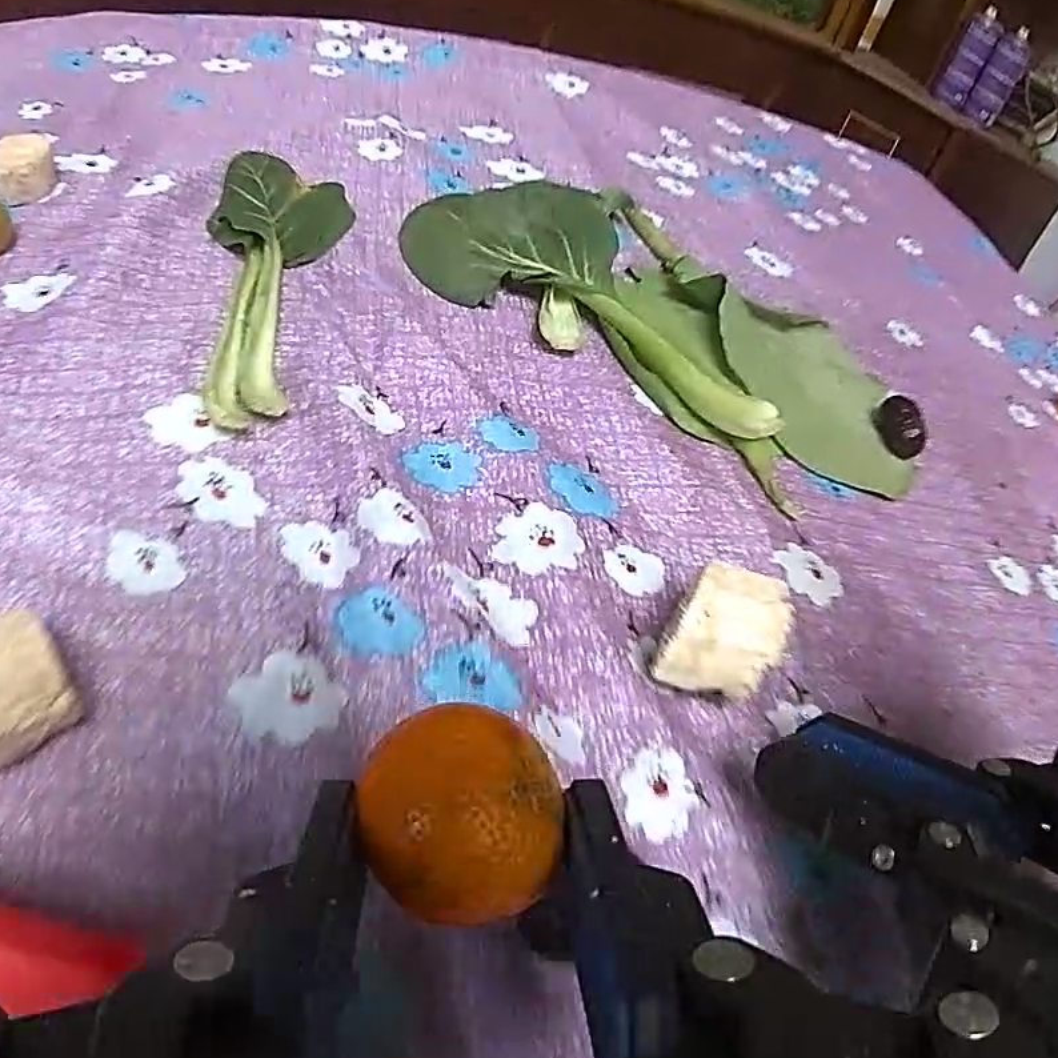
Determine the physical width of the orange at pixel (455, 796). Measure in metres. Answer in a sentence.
Measured across, the orange at pixel (455, 796) comes to 0.03 m.
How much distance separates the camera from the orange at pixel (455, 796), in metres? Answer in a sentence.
The orange at pixel (455, 796) appears at a camera distance of 0.12 m.
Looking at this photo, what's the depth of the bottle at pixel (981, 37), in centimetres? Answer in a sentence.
The bottle at pixel (981, 37) is at a depth of 97 cm.
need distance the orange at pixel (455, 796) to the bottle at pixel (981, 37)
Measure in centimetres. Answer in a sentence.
The distance of the orange at pixel (455, 796) from the bottle at pixel (981, 37) is about 160 cm.
